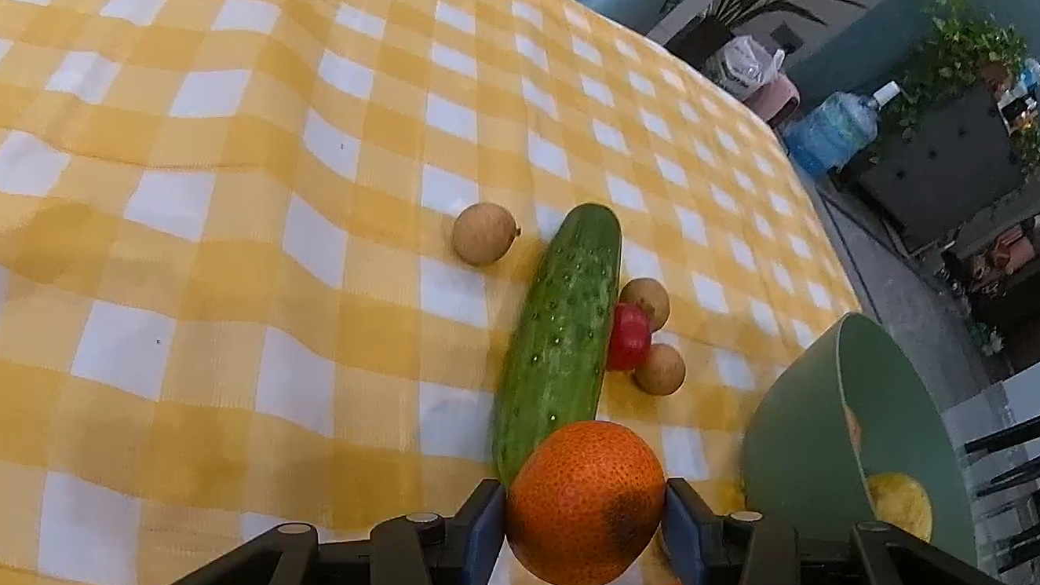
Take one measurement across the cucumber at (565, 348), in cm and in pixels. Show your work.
Real size ≈ 3.6 cm
Edges: (513, 335), (605, 358)
Apparent size = √((605 − 513)² + (358 − 335)²) = 95 px
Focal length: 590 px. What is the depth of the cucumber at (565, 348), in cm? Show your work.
Distance from the camera = focal length × real size ÷ apparent size = 590 × 3.6 ÷ 95 = 22.4 cm
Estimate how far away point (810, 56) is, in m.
2.175
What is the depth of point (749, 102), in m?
2.058
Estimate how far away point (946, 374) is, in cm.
262.5
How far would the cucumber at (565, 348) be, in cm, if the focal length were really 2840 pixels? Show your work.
Distance from the camera = focal length × real size ÷ apparent size = 2840 × 3.6 ÷ 95 = 107.6 cm
